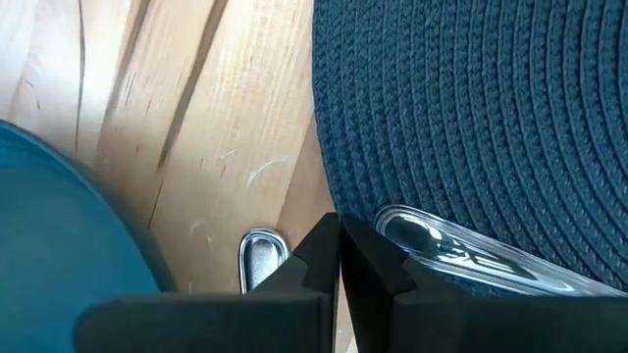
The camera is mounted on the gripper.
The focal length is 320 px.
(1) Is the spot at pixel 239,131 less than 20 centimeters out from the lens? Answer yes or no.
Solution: yes
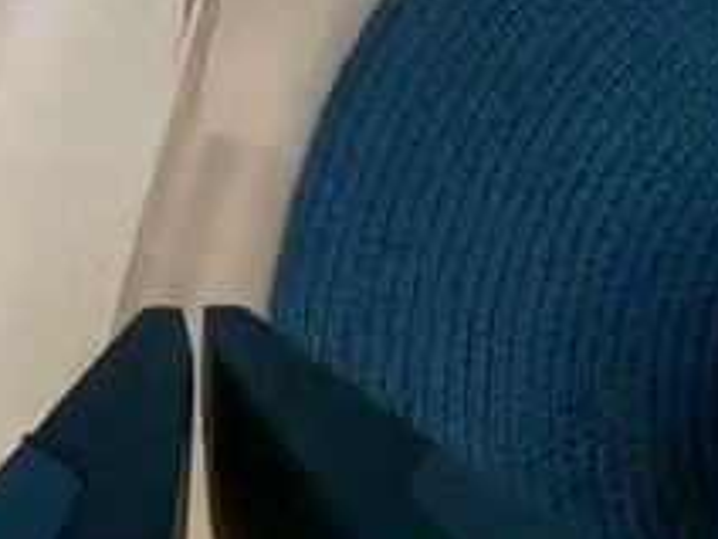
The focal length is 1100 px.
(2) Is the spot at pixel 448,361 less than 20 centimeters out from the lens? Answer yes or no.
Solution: no
